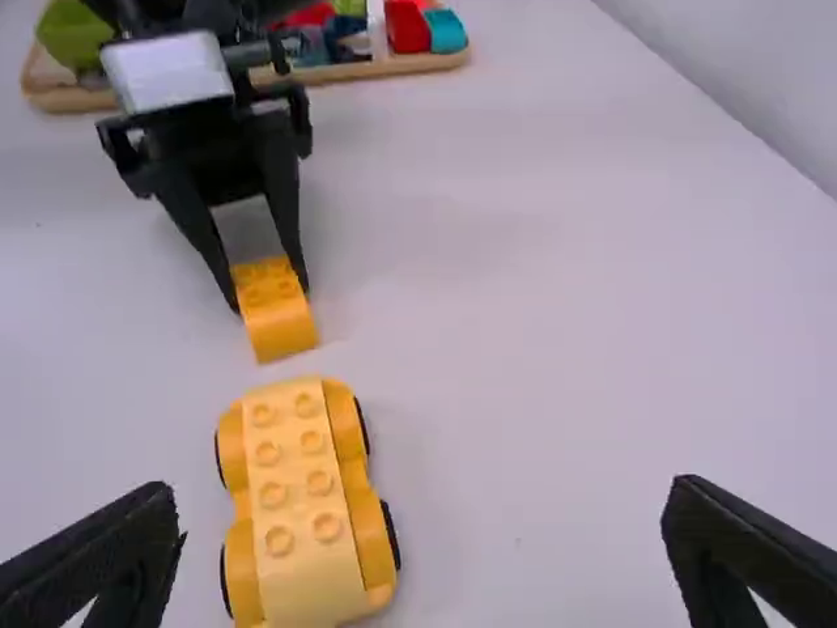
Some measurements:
The depth of the studded yellow block seen at 277,317 is 9.9 inches.
For alignment with the studded yellow block seen at 277,317, the direction of travel is left.
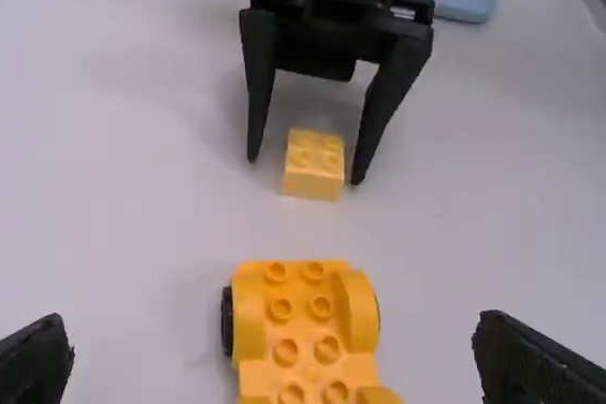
The depth of the yellow block seen at 306,316 is 6.5 inches.
For alignment with the yellow-orange block seen at 313,169, the direction of travel is right.
